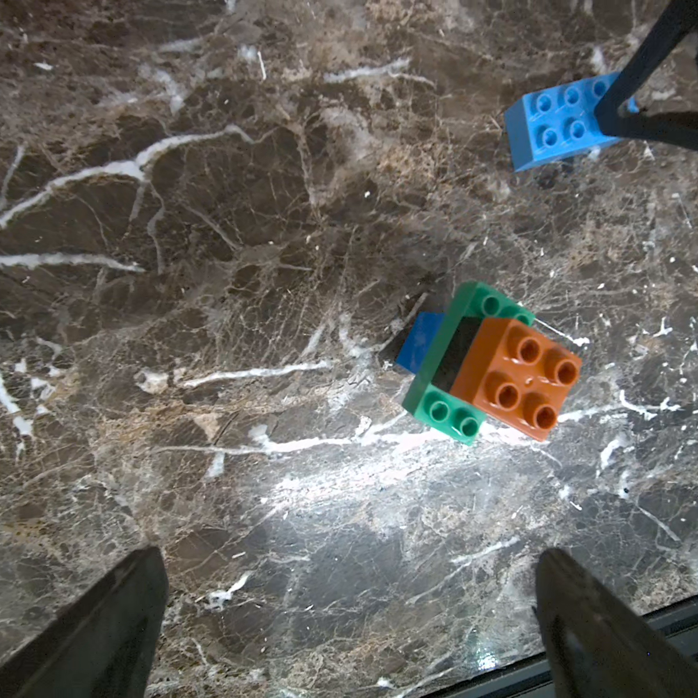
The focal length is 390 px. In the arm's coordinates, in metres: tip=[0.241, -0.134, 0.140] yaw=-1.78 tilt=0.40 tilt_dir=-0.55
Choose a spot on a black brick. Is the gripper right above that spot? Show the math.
Black brick: at (457, 356)
Spot straight below the gripper: (313, 420)
Gap right in the picture ≈ 0.057 m
Gap up in the picture ≈ 0.041 m
Picture right, in the arm's axes = (cos(yaw), sin(yaw)) = (cos(-1.78), sin(-1.78)) = (-0.208, -0.978)
Picture up, in the arm's axes = (-sin(yaw), cos(yaw)) = (0.978, -0.208)
Move = gap right × picture right + gap up × picture up = 0.057 × (-0.208, -0.978) + 0.041 × (0.978, -0.208) = (0.028, -0.064) m
Goal = tip + move = (0.241, -0.134) + (0.028, -0.064) = (0.269, -0.198) m
Distance to move = √(0.028² + (-0.064)²) = 0.070 m
Lined up (within 0.02 m)? 0.070 ≥ 0.02, so no
